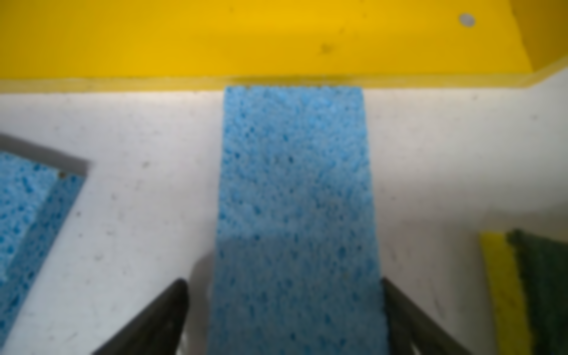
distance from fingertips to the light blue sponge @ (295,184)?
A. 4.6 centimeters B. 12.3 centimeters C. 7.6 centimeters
A

